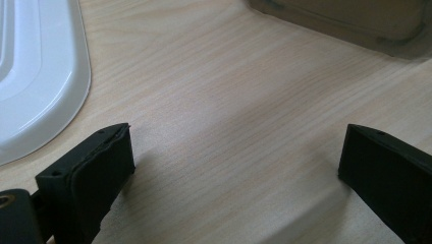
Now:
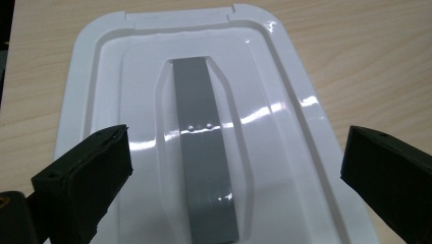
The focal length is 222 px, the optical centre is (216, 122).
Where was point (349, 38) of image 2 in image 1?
out of view
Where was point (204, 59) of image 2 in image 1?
out of view
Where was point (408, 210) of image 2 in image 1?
on the gripper
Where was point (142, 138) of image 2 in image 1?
out of view
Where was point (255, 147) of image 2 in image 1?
out of view
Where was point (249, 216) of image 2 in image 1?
out of view
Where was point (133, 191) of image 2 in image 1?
out of view
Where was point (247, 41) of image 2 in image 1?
out of view
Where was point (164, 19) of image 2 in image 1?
out of view
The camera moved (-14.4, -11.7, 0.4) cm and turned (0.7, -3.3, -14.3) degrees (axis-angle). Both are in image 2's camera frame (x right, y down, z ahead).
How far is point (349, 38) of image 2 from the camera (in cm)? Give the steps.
Same point in image 1: out of view, so can't triangulate
Estimated depth ≈ 20.2 cm
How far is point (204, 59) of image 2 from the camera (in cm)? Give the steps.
Same point in image 1: out of view, so can't triangulate
Estimated depth ≈ 17.3 cm
